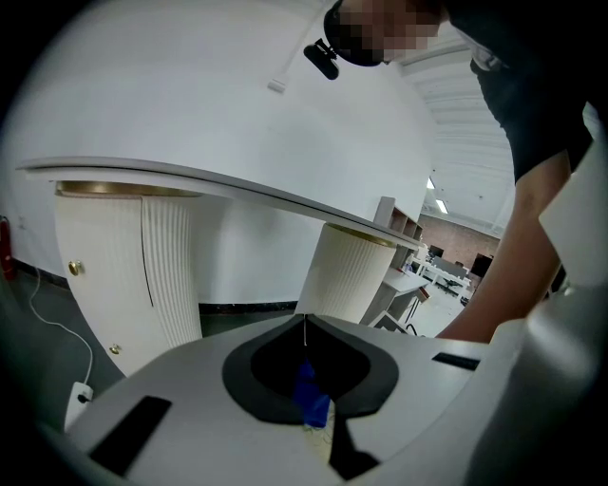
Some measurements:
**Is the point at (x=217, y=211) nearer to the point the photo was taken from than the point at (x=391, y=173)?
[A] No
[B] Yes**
B

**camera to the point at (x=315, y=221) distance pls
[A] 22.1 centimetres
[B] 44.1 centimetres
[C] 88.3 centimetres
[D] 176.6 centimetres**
C

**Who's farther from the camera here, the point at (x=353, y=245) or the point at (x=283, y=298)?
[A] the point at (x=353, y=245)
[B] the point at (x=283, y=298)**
B

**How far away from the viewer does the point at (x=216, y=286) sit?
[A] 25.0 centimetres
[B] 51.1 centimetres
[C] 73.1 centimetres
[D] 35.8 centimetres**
C

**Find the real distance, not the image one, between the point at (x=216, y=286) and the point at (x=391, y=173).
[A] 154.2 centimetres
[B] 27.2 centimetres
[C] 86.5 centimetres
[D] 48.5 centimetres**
A

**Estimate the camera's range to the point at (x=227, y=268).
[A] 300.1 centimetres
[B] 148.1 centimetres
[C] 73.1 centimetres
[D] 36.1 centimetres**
C

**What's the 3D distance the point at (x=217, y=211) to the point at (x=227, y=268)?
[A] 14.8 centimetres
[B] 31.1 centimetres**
B

